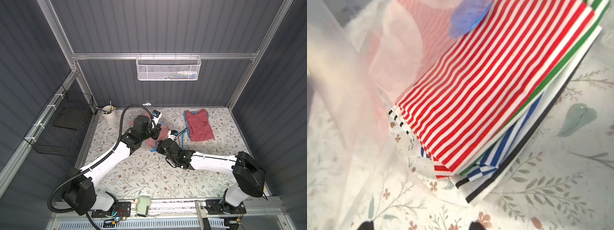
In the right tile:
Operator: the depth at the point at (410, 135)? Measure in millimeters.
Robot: Approx. 290 mm
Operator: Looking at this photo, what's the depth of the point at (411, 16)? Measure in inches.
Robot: Approx. 12.3 in
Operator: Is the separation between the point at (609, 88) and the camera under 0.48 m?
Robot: Yes
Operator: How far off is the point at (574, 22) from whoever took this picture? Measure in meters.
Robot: Approx. 0.193 m
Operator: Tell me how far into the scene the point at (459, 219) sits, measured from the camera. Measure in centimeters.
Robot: Approx. 22.6 cm
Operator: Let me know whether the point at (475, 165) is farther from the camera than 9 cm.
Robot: Yes
